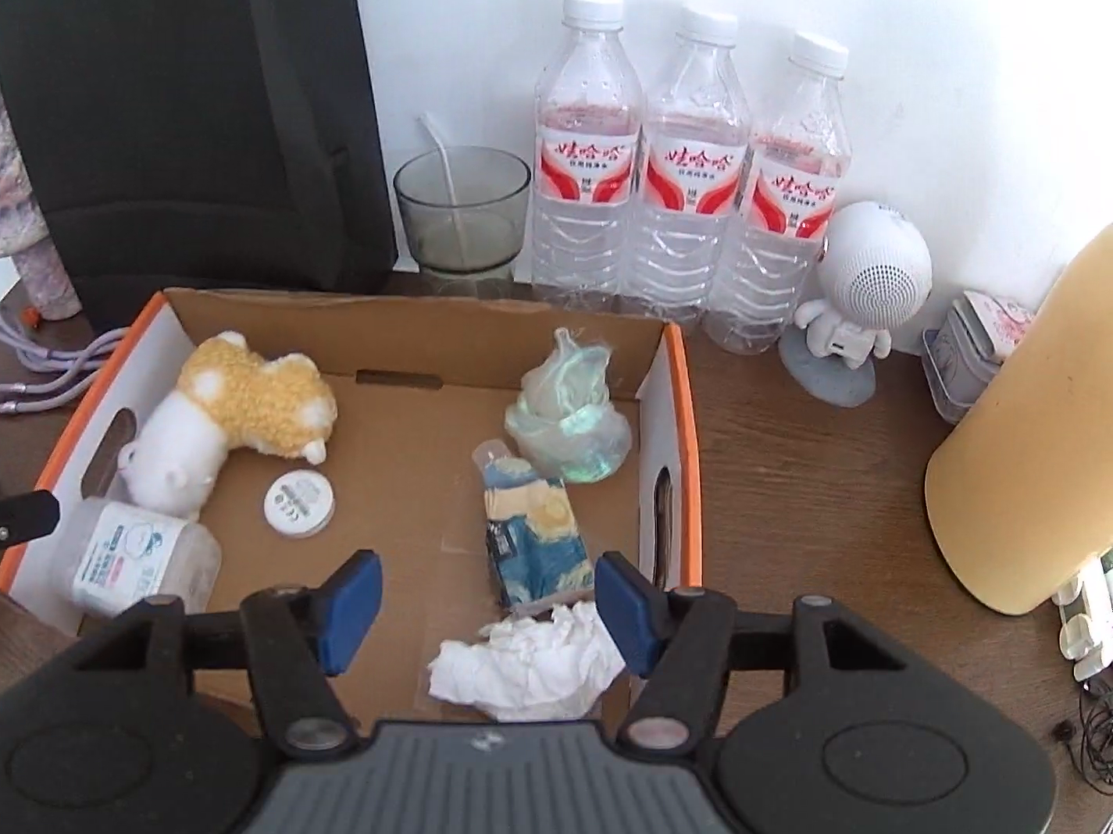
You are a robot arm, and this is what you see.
(1) Is the measured width of the blue-and-yellow packet above 21 mm? Yes or no?
Solution: yes
(2) Which way in the image, up or down, should the robot move the crumpled white tissue to put it at the bunched pale green plastic bag at (566, 409)?
Solution: up
(3) To get to the whole white robot-shaped speaker, must the bunched pale green plastic bag at (566, 409) move right or left in the picture?
Solution: right
(4) To reach the whole white robot-shaped speaker, does the crumpled white tissue need to go left or right, judging by the image?
Solution: right
(5) The blue-and-yellow packet: which way does the whole white robot-shaped speaker have to move to get there, right or left?
Solution: left
(6) In the image, is the whole white robot-shaped speaker up or down from the crumpled white tissue?
Solution: up
(7) Starting from the blue-and-yellow packet, which way in the image do you go to reach the bunched pale green plastic bag at (566, 409): up or down?
Solution: up
